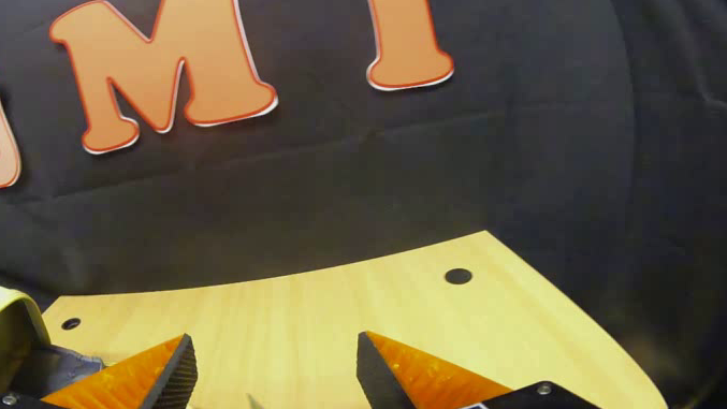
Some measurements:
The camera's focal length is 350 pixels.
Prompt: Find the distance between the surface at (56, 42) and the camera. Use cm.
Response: Around 36 cm.

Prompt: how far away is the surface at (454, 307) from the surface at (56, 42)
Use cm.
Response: My estimate is 88 cm.

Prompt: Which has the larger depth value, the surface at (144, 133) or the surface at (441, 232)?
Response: the surface at (441, 232)

